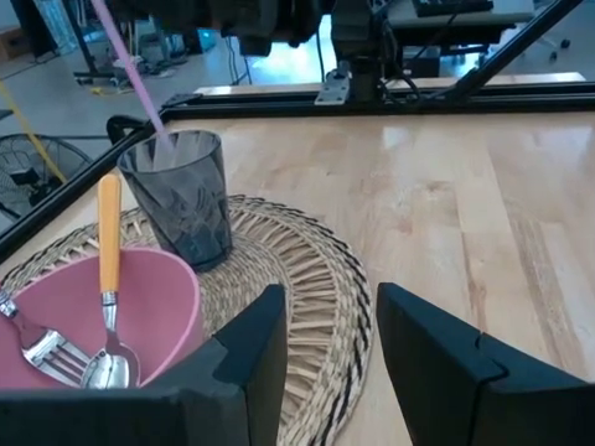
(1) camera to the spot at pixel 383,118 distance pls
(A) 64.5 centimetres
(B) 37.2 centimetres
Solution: A
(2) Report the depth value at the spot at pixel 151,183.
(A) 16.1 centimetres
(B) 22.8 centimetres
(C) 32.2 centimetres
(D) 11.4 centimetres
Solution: C
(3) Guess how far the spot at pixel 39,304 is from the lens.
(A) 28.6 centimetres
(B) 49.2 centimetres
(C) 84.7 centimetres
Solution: A
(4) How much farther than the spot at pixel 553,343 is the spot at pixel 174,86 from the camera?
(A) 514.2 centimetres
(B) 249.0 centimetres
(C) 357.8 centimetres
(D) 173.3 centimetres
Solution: C
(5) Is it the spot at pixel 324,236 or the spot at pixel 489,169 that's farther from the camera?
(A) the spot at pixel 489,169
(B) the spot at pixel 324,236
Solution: A
